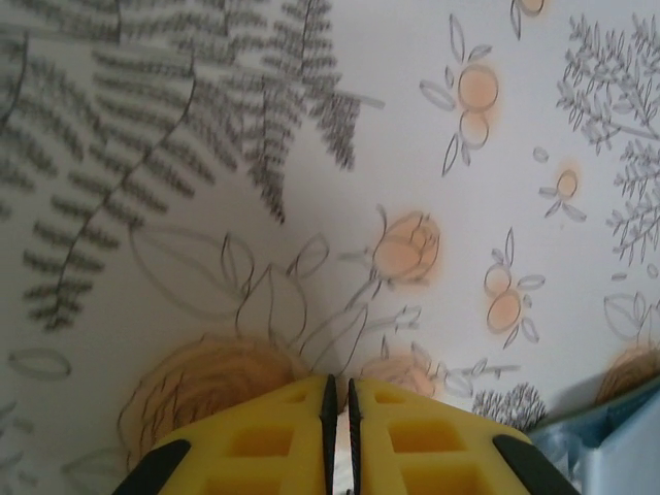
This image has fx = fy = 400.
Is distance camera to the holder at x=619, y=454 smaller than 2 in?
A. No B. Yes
A
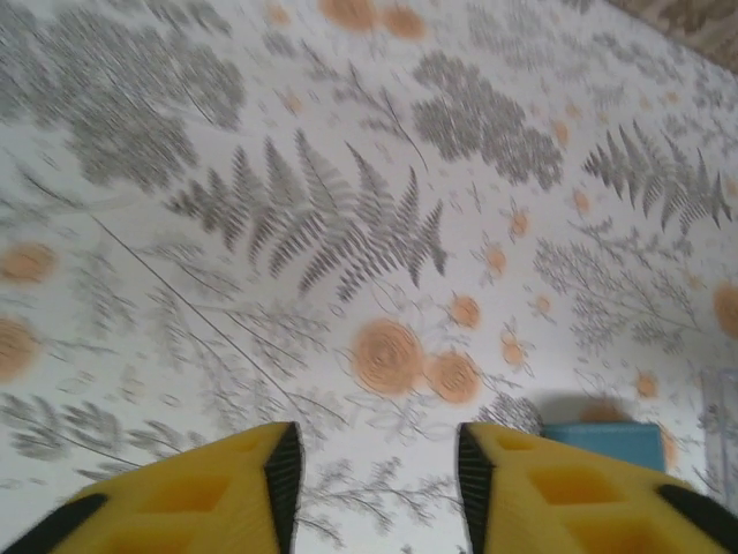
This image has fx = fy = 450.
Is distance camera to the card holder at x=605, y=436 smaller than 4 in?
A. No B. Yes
A
